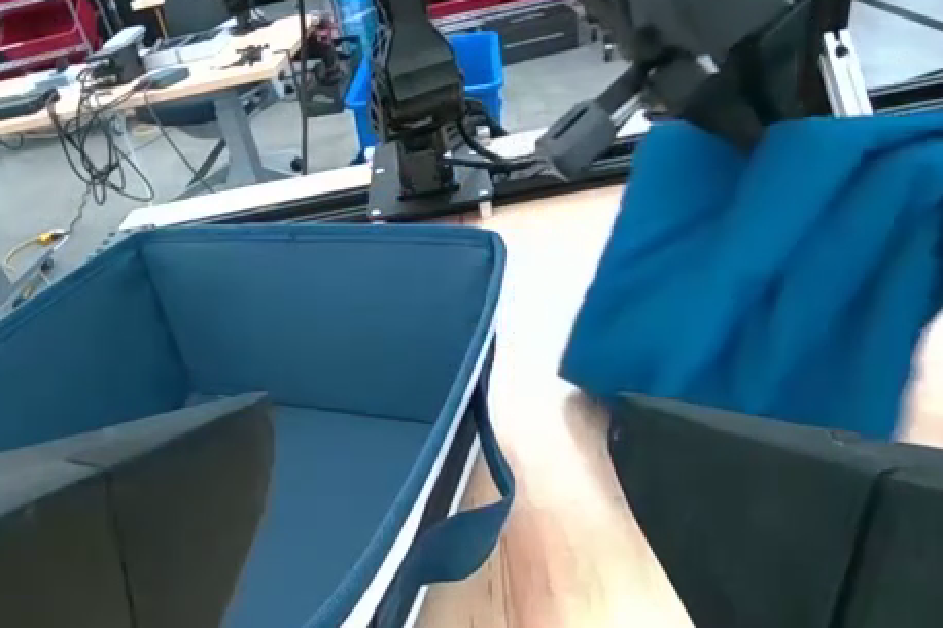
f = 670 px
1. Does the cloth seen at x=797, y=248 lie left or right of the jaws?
right
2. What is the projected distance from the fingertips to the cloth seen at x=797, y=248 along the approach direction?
19.1 centimetres
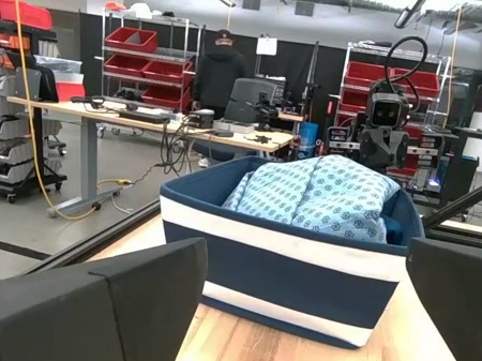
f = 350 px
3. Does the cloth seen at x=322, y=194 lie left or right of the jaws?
right
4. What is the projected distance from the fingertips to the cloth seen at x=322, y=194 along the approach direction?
29.9 centimetres
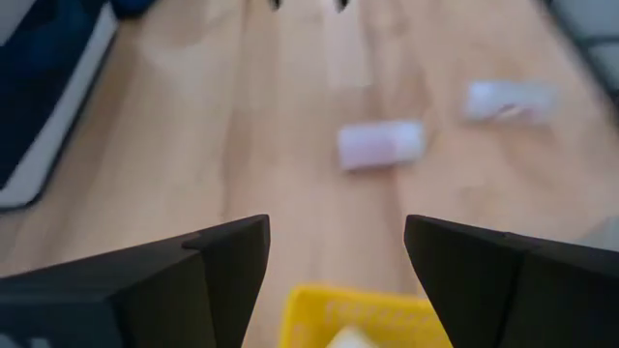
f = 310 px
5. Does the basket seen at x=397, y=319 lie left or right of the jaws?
right
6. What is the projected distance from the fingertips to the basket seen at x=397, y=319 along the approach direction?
2.5 centimetres
